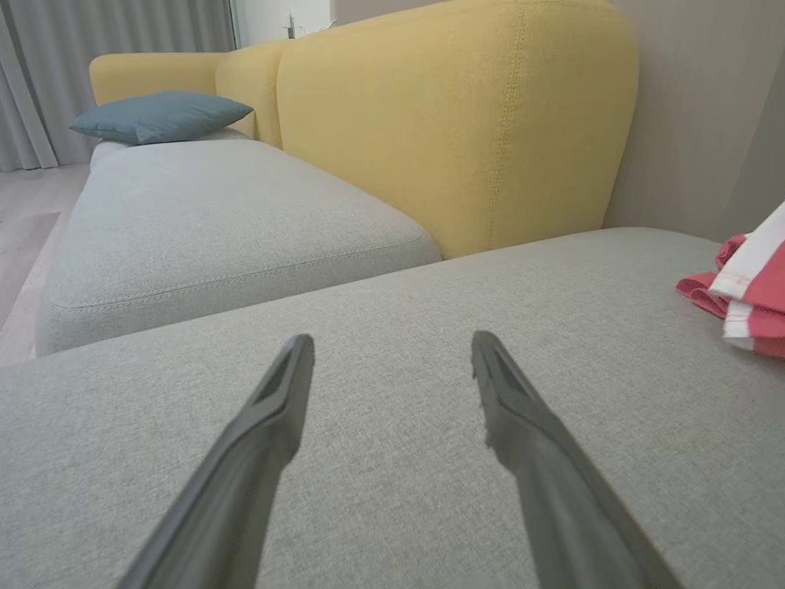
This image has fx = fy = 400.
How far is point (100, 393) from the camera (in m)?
0.254
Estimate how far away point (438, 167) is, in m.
0.671
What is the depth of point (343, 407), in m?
0.236
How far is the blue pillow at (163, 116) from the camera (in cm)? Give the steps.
Real size ≈ 66.6 cm
Opposite edges: (70, 125), (251, 109)
Size in the image = √((251 - 70)² + (125 - 109)²) = 182 px
Distance from the camera = focal length × real size / size in the image = 400 × 66.6 / 182 = 146.4 cm
